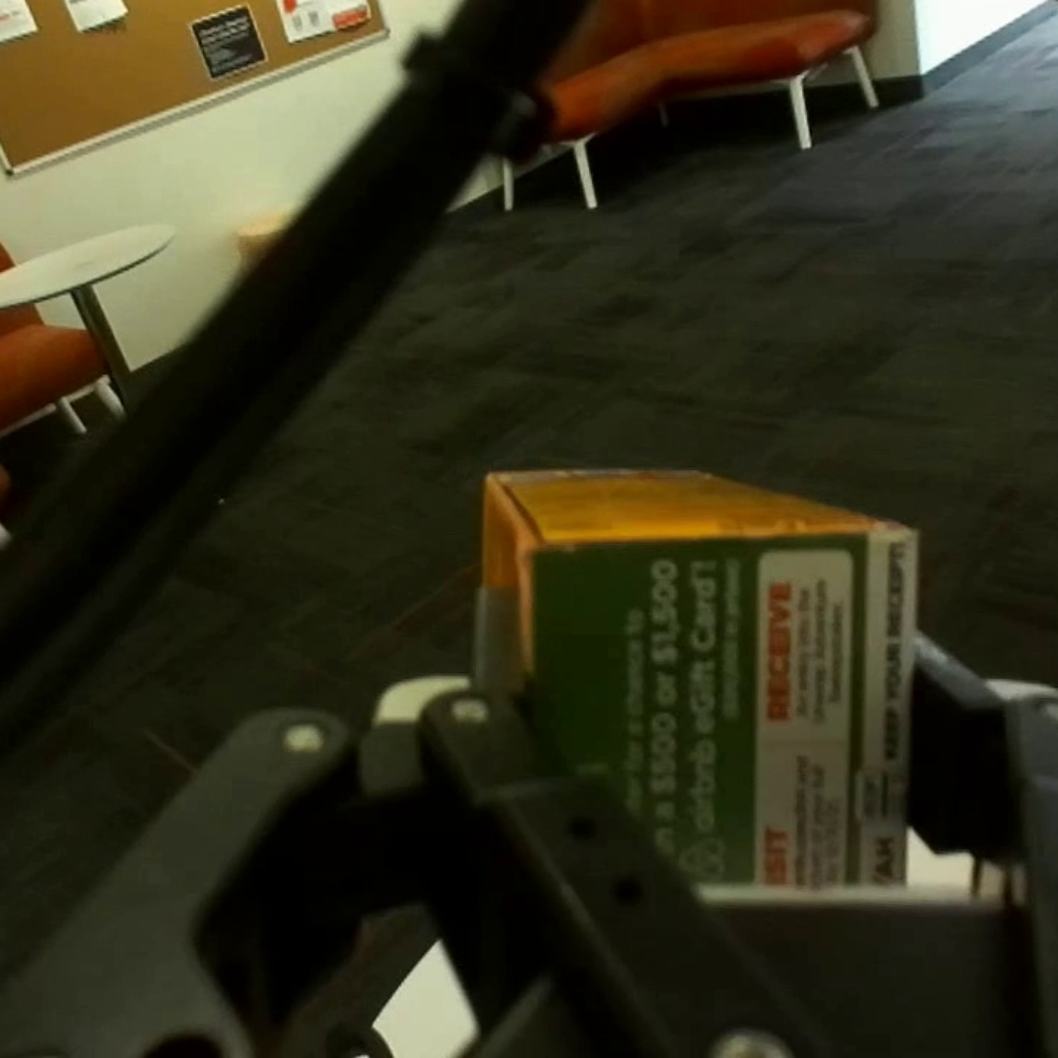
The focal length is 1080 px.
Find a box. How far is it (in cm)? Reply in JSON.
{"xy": [719, 597], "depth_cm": 13.4}
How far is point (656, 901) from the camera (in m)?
0.088
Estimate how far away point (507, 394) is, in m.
3.307
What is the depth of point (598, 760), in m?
0.136
